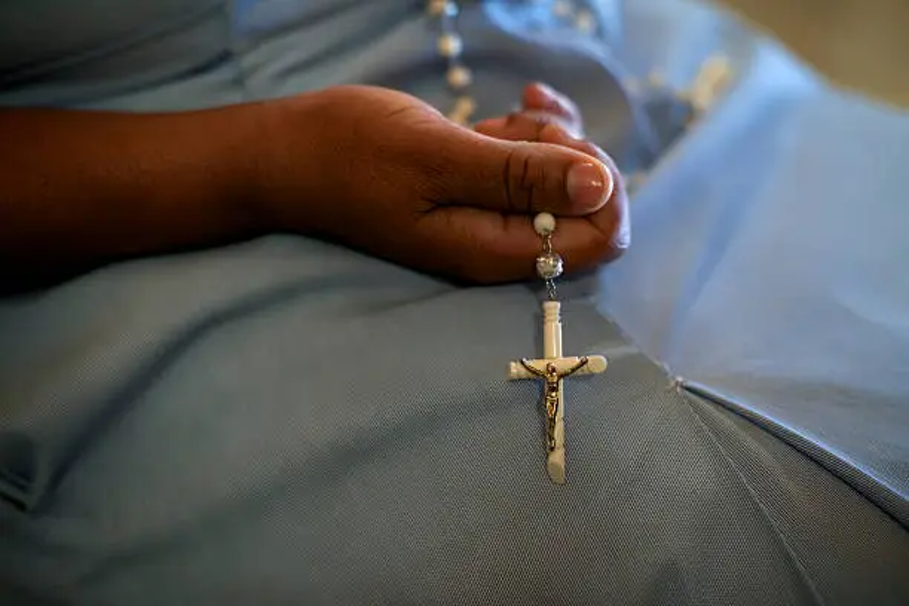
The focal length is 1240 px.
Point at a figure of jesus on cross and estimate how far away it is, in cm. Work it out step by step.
Location: (554, 385)
Edge pixels: (554, 302), (556, 483)
Span in the image = √((556 − 554)² + (483 − 302)²) = 181 px
Real span ≈ 5.2 cm
Distance from the camera = focal length × real span / span in the image = 1240 × 5.2 / 181 = 35.6 cm
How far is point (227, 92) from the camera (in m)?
0.424
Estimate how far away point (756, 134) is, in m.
0.487
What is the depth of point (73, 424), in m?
0.355
